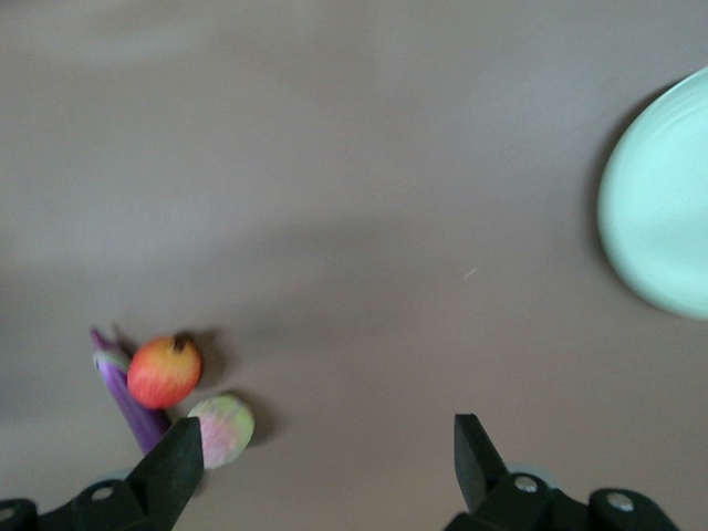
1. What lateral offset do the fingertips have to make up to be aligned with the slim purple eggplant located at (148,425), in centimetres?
23.5 centimetres left to line up with the slim purple eggplant located at (148,425).
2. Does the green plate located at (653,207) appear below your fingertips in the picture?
No.
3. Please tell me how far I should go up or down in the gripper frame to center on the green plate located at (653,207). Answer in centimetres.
The up/down move of the end effector in its own frame that lines it up with the green plate located at (653,207) is 8.8 centimetres up.
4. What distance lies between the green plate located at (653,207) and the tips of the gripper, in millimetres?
The fingertips are 391 millimetres from the green plate located at (653,207).
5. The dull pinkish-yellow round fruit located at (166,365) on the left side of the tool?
yes
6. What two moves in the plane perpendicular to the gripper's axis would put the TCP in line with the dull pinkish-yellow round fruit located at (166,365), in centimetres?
The in-plane displacement from the gripper axis to the dull pinkish-yellow round fruit located at (166,365) amounts to 19.1 centimetres left and 8.0 centimetres down.
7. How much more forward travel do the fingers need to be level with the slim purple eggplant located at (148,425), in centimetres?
About 33.0 centimetres along the axis.
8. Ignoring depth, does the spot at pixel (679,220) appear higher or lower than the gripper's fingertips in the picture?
In the picture, the spot at pixel (679,220) appears higher than the gripper's fingertips.
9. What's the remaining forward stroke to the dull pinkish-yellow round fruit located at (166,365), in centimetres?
Roughly 28.9 centimetres.
